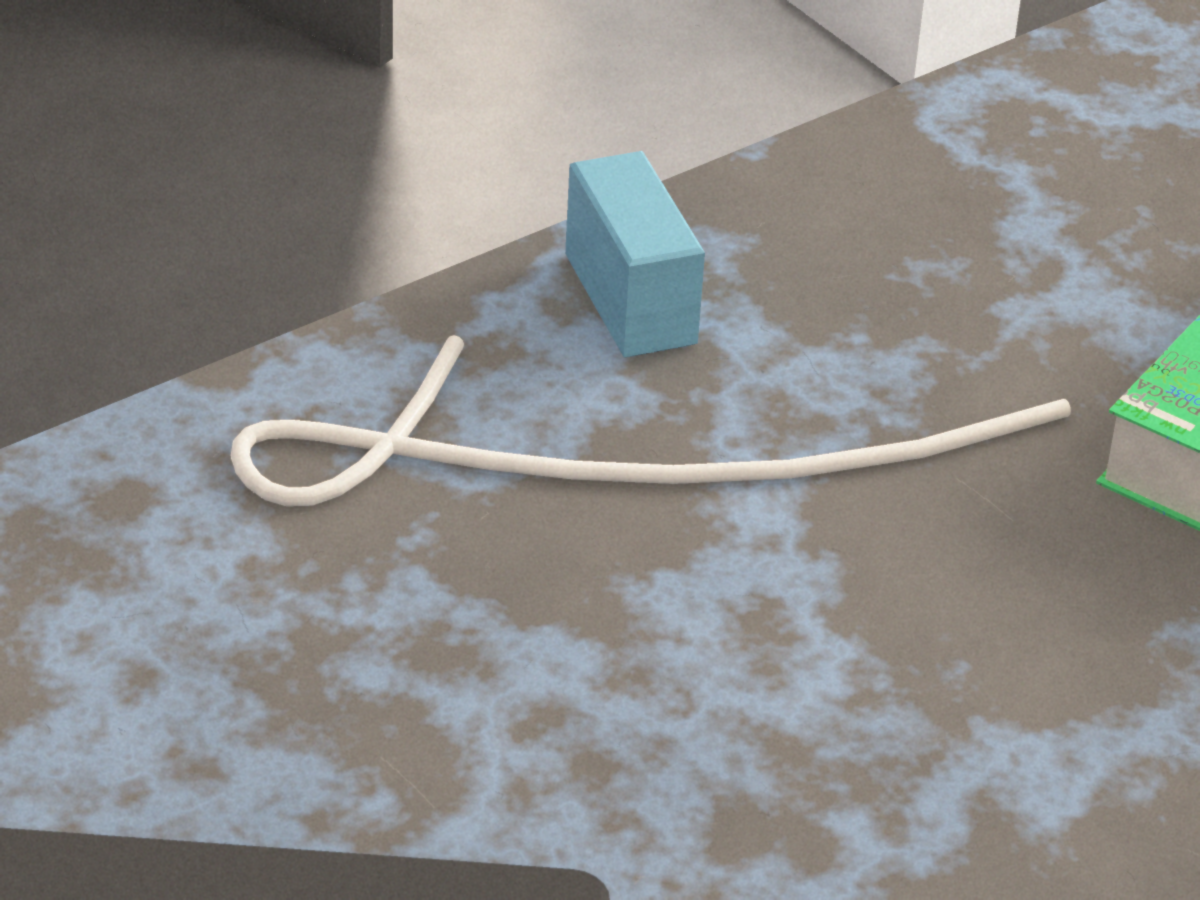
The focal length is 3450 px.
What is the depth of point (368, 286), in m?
2.23
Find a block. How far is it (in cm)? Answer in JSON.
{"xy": [634, 253], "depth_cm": 91.2}
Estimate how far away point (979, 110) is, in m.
1.03
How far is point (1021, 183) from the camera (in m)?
1.00
